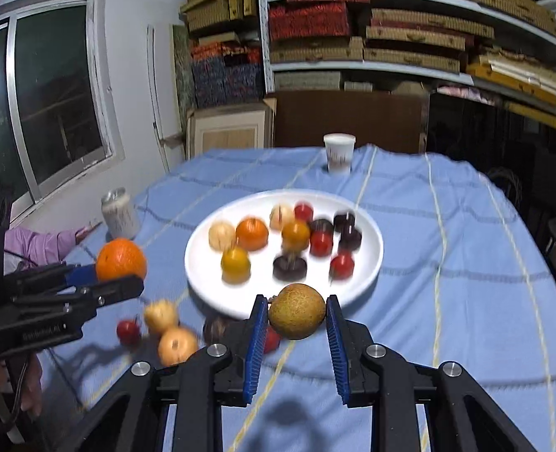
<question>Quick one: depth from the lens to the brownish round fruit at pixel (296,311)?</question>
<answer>114 millimeters</answer>
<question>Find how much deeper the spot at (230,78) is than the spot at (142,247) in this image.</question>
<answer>1093 millimeters</answer>
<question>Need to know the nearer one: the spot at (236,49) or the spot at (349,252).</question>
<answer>the spot at (349,252)</answer>
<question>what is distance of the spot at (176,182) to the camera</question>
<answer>628 millimeters</answer>
